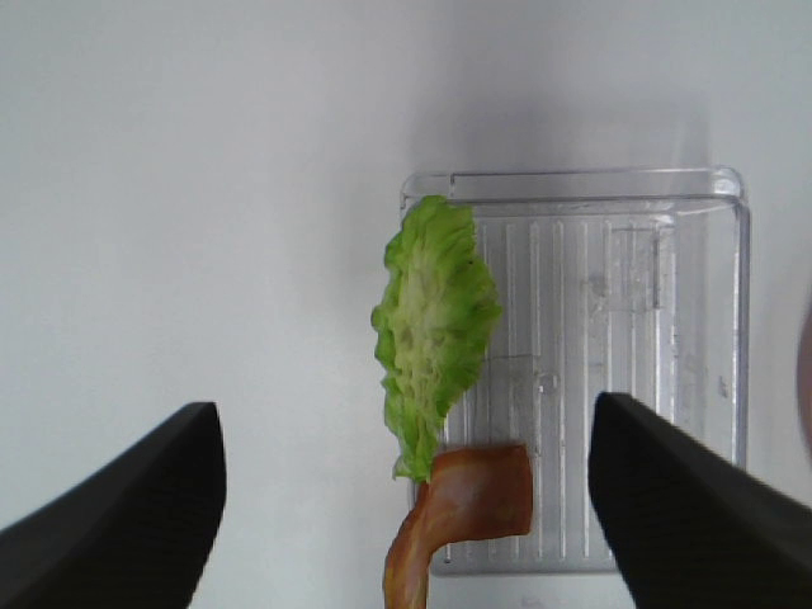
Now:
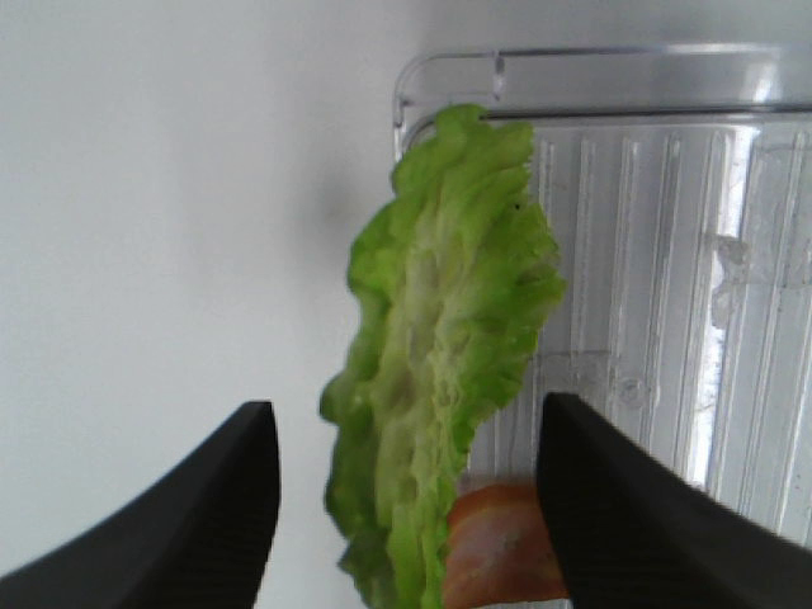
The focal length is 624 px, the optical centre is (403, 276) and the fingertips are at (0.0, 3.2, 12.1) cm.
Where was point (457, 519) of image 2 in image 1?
[438, 469]
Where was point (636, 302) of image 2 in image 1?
[545, 324]
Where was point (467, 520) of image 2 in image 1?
[445, 472]
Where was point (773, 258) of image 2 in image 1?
[623, 295]
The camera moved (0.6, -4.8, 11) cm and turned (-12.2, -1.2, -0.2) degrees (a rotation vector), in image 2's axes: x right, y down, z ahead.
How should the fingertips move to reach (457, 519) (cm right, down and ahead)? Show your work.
In image 1: (438, 469)
Lens distortion: small
Without the rotation = (438, 469) rotated by (12.2, 1.2, 0.2) degrees = (449, 331)
Disparity in y = 331 − 519 = -188 px
Pixels from centre = 331 − 276 = 55 px
Depth = (focal length × move down − pixels from centre × move ahead) / disparity = (624 × (-4.8) − 55 × 11) / (-188) = (-2995.2 − 605) / (-188) = -3600.2 / (-188) = 19.1 cm
Right of the camera = (x − centre x) × depth / focal length = (457 − 403) × 19.1 / 624 = 1.7 cm
Down from the camera = (y − centre y) × depth / focal length = (519 − 276) × 19.1 / 624 = 7.4 cm
Offset = (right, down, depth) − fingertips = (1.7, 7.4, 19.1) − (0.0, 3.2, 12.1) = (1.7, 4.2, 7.0) cm
Between the fingers? no
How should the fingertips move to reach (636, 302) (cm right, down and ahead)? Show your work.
In image 1: (545, 324)
Lens distortion: small
Without the rotation = (545, 324) rotated by (12.2, 1.2, 0.2) degrees = (560, 191)
Disparity in y = 191 − 302 = -111 px
Pixels from centre = 191 − 276 = -85 px
Depth = (focal length × move down − pixels from centre × move ahead) / disparity = (624 × (-4.8) − (-85) × 11) / (-111) = (-2995.2 − (-935)) / (-111) = -2060.2 / (-111) = 18.6 cm
Right of the camera = (x − centre x) × depth / focal length = (636 − 403) × 18.6 / 624 = 6.9 cm
Down from the camera = (y − centre y) × depth / focal length = (302 − 276) × 18.6 / 624 = 0.8 cm
Offset = (right, down, depth) − fingertips = (6.9, 0.8, 18.6) − (0.0, 3.2, 12.1) = (6.9, -2.4, 6.5) cm
Between the fingers? no
